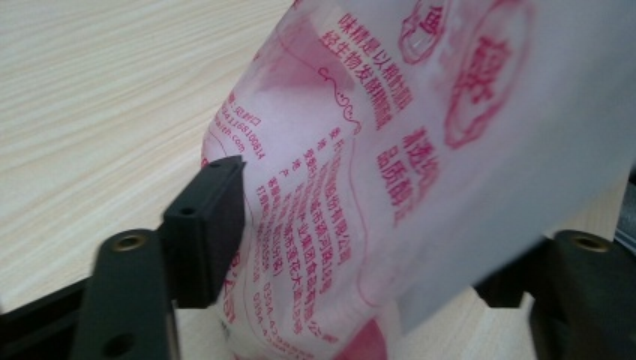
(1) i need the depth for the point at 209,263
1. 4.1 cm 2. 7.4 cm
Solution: 2
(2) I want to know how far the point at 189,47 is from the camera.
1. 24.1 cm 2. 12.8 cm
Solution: 1
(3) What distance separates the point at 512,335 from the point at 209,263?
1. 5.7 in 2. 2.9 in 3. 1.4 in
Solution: 1
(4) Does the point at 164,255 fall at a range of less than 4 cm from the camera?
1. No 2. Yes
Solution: 1
